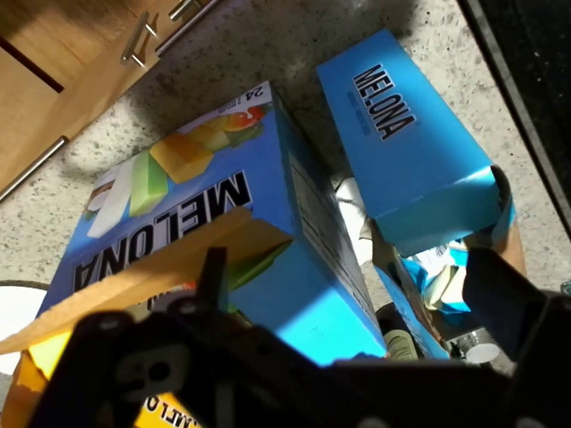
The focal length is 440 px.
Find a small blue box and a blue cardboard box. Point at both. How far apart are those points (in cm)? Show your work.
Small blue box: at (419, 162), depth: about 23.9 cm
Blue cardboard box: at (233, 162), depth: about 32.6 cm
Difference in the image plane: about 10.8 cm
Depth difference = 32.6 - 23.9 = 8.7 cm
Straight-line distance = sqrt(difference in the image plane^2 + depth difference^2) = sqrt(10.8^2 + 8.7^2) = 13.9 cm
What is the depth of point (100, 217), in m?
0.378
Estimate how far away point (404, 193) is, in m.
0.230
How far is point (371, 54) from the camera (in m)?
0.349
